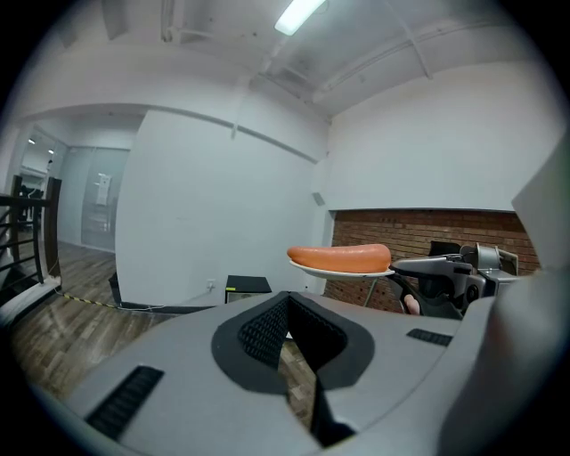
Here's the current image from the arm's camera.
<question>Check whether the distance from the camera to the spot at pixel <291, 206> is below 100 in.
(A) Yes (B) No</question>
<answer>(A)</answer>
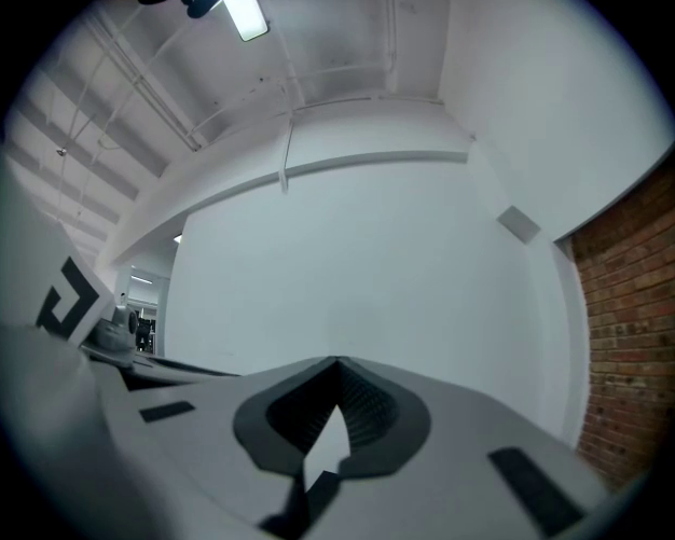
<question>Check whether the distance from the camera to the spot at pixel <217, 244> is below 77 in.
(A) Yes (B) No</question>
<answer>(A)</answer>
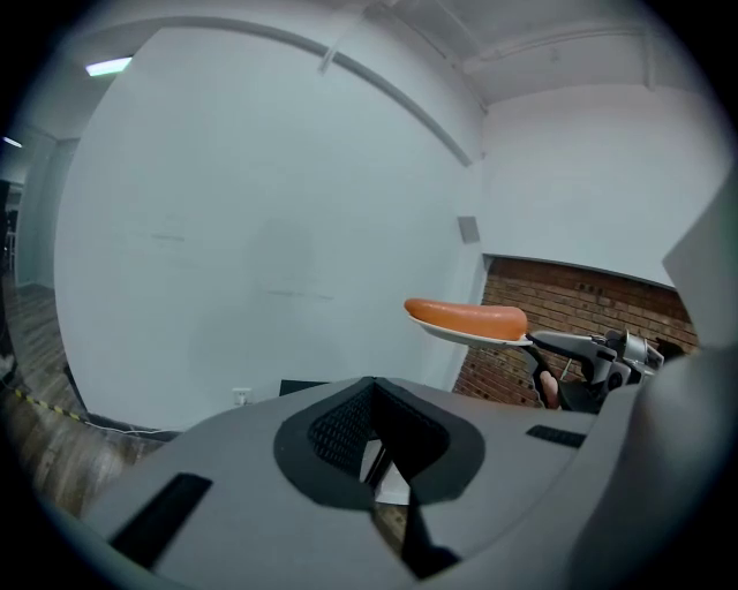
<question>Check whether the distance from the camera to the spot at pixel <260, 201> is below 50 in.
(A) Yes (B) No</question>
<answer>(A)</answer>
